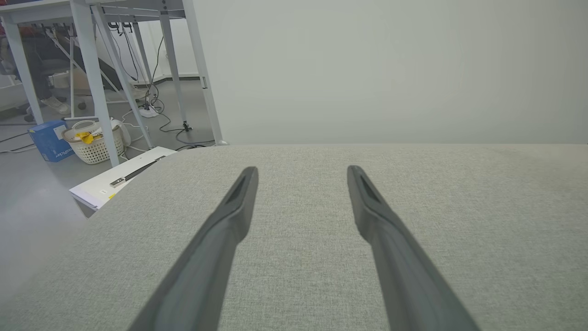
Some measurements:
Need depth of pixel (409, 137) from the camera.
around 63.6 centimetres
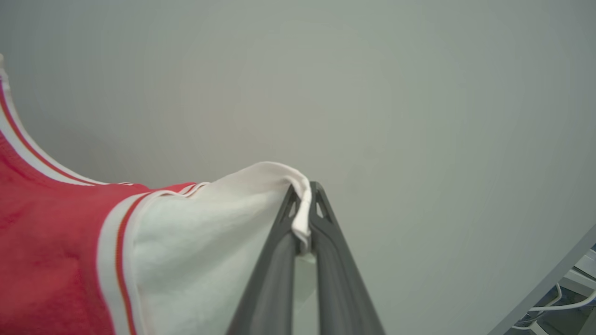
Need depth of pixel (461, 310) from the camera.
around 37.5 centimetres
